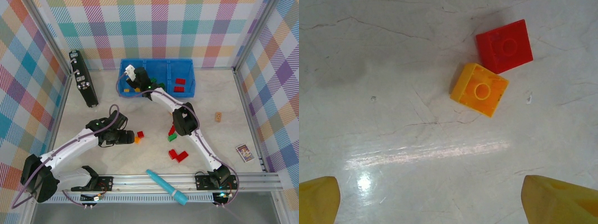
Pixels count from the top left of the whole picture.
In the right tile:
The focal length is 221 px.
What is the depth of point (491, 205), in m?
0.212
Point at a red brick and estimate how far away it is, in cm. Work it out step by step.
Position in the image: (505, 46)
Endpoints: (497, 27), (511, 68)
Apparent size = sqrt((511 - 497)^2 + (68 - 27)^2) = 43 px
Real size ≈ 3.2 cm
Distance from the camera = focal length * real size / apparent size = 221 * 3.2 / 43 = 16.4 cm
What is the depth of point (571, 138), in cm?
21.7
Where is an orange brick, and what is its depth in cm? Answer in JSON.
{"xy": [479, 90], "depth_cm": 16.7}
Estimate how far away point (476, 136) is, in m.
0.194
